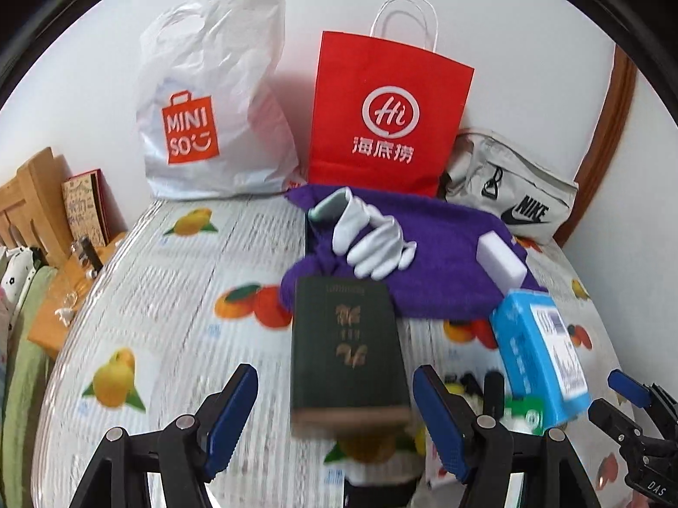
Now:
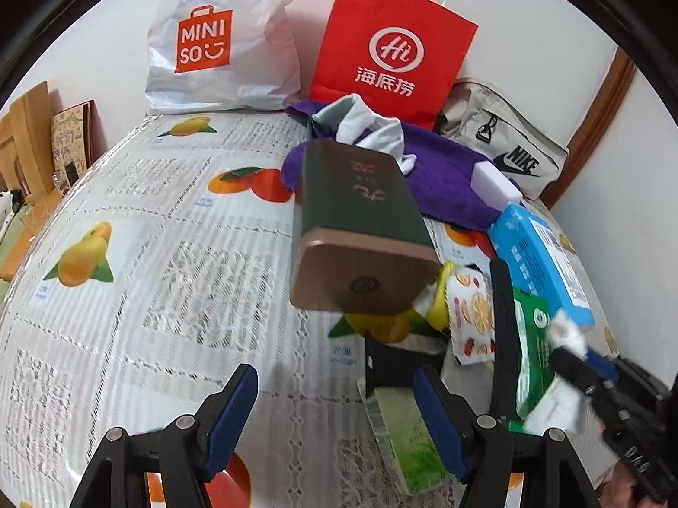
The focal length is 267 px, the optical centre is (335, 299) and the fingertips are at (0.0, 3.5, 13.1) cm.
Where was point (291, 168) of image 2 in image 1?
[288, 293]
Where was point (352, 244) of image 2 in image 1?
[330, 420]
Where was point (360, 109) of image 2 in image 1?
[354, 210]
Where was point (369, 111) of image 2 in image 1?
[364, 209]
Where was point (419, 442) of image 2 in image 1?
out of view
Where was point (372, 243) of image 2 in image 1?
[349, 417]
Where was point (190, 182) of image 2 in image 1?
[198, 303]
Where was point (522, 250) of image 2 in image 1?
[520, 344]
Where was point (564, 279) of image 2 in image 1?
[558, 372]
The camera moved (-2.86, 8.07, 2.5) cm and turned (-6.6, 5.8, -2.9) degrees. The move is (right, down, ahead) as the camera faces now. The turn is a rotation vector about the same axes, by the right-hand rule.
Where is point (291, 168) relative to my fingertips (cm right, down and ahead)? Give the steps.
Same point in image 1: (288, 293)
Lens distortion: too large to triangulate
Depth ≈ 21.4 cm
Right of the camera ≈ -3.9 cm
Down from the camera ≈ -11.7 cm
Offset = (right, down, depth) - fingertips = (-3.9, -11.7, 21.4) - (0.0, 3.5, 13.1) = (-3.9, -15.2, 8.3) cm
Would the fingertips close on that exact spot? no
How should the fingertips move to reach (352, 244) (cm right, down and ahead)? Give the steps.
Same point in image 1: (330, 420)
Lens distortion: too large to triangulate
Depth ≈ 12.7 cm
Right of the camera = (x - centre x) * depth / focal length = (352 - 335) * 12.7 / 267 = 0.8 cm
Down from the camera = (y - centre y) * depth / focal length = (244 - 299) * 12.7 / 267 = -2.6 cm
Offset = (right, down, depth) - fingertips = (0.8, -2.6, 12.7) - (0.0, 3.5, 13.1) = (0.8, -6.1, -0.4) cm
Would the fingertips close on that exact spot? no
